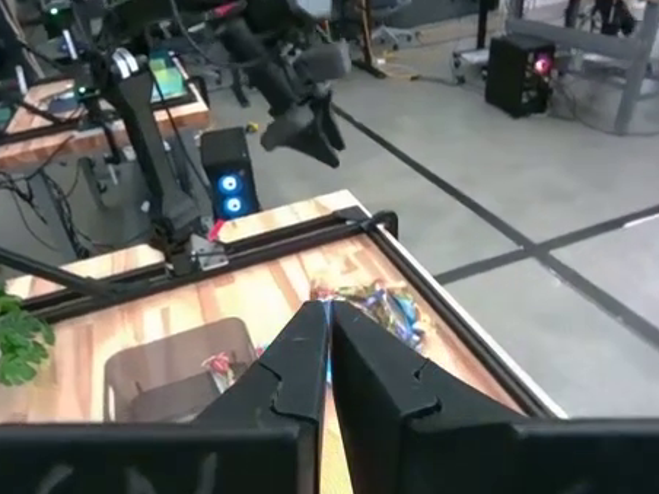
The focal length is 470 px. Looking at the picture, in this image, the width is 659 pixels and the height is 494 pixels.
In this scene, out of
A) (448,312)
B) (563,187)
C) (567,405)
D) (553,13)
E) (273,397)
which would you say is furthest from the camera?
(553,13)

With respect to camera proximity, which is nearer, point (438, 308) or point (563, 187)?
point (438, 308)

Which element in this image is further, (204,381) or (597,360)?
(597,360)

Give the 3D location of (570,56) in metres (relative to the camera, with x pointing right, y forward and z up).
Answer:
(1.697, 3.476, 1.349)

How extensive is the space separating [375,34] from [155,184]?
5.38 meters

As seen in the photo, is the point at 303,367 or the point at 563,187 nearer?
the point at 303,367

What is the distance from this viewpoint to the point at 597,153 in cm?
302.6

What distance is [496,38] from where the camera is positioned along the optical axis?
11.705ft

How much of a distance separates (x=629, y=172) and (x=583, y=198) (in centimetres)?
41.5

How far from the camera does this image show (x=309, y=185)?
118.16 inches

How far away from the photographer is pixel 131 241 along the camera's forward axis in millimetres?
2374

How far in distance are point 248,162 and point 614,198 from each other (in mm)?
1910

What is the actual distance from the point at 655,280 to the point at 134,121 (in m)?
2.14

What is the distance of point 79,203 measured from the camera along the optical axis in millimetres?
2718

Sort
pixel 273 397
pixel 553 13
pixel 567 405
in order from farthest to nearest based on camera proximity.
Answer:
1. pixel 553 13
2. pixel 567 405
3. pixel 273 397

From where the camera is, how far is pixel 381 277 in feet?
2.79

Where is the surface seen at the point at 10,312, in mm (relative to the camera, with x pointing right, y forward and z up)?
(-497, 699, -103)

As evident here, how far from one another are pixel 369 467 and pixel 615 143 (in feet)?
11.76

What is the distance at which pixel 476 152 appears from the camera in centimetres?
317.7

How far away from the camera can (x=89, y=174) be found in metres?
2.60

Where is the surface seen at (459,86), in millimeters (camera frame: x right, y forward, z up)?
(1138, 4266, 1410)

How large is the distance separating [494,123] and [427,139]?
538mm

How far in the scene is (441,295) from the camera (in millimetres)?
783
